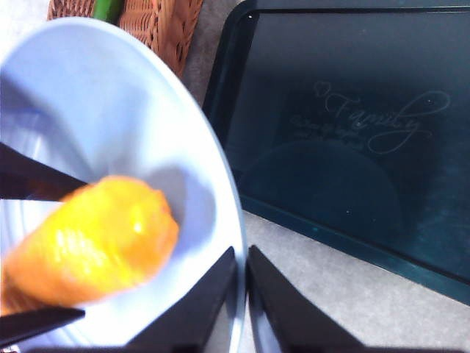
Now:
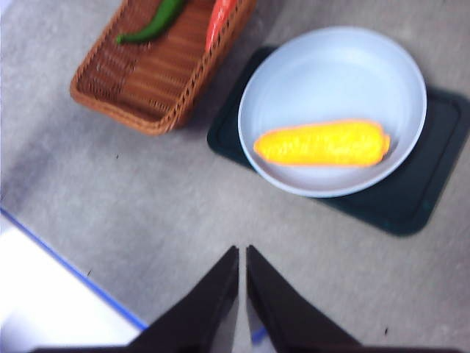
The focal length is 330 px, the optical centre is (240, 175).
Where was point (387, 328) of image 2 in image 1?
out of view
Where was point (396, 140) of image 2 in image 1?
out of view
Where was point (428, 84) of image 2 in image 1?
out of view
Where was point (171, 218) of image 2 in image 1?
hidden
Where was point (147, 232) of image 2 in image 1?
hidden
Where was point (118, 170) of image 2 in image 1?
hidden
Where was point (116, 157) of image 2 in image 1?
hidden
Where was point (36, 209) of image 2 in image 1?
hidden
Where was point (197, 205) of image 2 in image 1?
hidden
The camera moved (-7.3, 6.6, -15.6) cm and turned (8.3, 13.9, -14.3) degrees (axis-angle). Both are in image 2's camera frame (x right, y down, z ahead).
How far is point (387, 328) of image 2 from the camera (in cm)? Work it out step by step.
Same point in image 1: out of view, so can't triangulate
Depth by eye ≈ 30.4 cm
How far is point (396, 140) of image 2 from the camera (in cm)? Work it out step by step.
Same point in image 1: out of view, so can't triangulate
Depth by eye ≈ 34.5 cm
